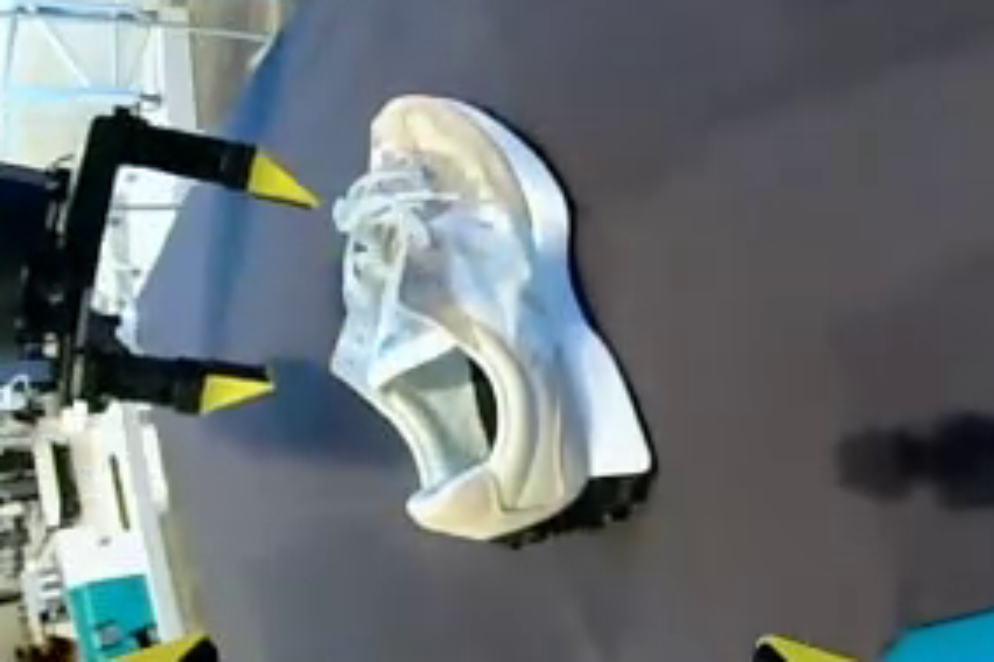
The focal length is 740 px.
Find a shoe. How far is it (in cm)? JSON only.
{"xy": [467, 338], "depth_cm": 35.5}
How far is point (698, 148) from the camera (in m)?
0.348
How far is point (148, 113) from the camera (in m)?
3.147
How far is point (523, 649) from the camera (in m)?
0.475
